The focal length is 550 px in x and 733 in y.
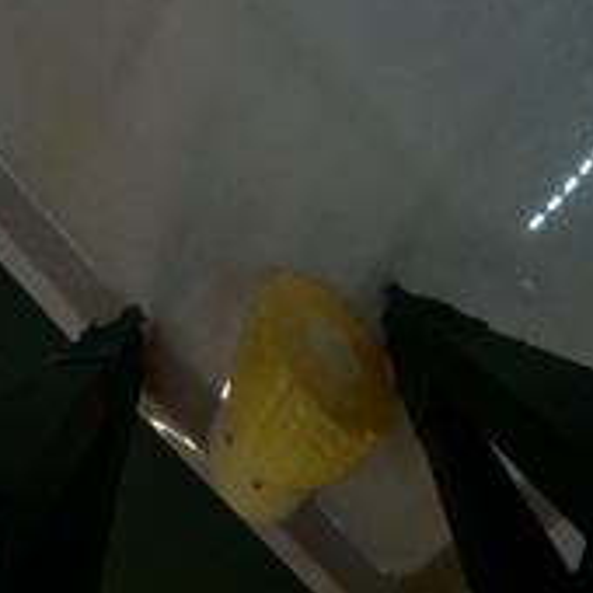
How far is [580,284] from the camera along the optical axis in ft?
0.479

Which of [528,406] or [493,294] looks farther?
[493,294]

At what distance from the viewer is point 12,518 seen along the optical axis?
71 mm

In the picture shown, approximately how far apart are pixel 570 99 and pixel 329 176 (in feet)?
0.192

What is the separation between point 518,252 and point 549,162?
0.060 ft

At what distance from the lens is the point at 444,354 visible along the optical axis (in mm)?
118

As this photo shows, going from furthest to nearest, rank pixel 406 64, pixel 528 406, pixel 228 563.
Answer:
pixel 228 563 > pixel 406 64 > pixel 528 406

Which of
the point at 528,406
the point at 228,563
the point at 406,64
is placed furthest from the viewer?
the point at 228,563

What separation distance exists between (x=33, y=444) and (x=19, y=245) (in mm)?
85

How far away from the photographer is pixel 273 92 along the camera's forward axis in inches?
5.59

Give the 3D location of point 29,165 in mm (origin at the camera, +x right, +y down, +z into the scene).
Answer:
(-79, -29, 153)

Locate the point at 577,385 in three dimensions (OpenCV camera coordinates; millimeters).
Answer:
(46, 11, 97)

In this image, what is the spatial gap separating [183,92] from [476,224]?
8.1 centimetres

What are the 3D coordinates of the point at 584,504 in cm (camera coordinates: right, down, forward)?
(3.9, 2.1, 8.1)

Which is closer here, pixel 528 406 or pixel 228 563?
pixel 528 406

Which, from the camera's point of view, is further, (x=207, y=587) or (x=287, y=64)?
(x=207, y=587)

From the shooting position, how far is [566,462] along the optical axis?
0.274 feet

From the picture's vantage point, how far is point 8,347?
0.169 metres

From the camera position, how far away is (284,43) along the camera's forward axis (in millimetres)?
139

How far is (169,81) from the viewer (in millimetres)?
144

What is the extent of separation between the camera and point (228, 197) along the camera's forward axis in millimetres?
150

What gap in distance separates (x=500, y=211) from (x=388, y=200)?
0.091ft

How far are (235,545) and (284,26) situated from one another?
119 millimetres
